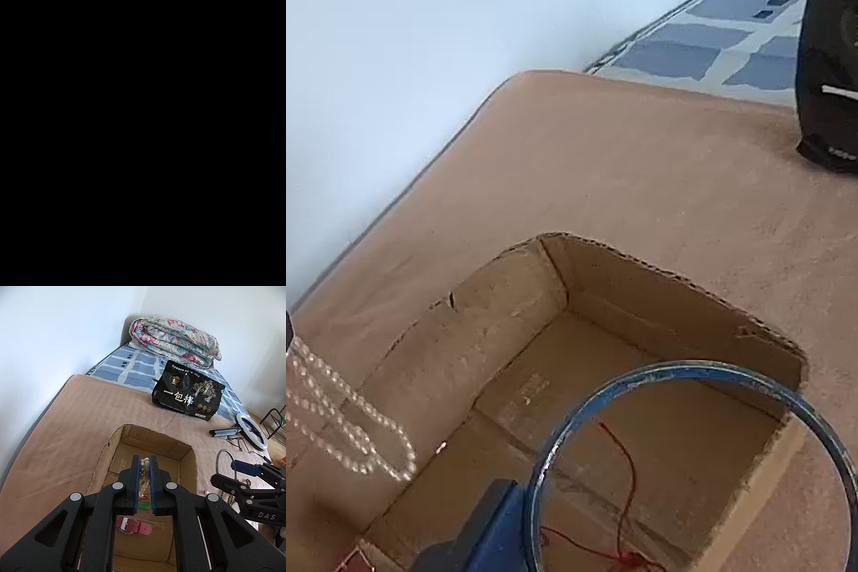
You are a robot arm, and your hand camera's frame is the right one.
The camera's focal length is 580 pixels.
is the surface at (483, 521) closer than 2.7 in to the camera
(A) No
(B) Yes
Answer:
(A)
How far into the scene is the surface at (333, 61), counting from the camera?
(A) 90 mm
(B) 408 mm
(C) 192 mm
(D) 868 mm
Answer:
(B)
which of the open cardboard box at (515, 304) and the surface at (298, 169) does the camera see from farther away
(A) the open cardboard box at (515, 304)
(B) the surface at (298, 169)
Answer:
(B)
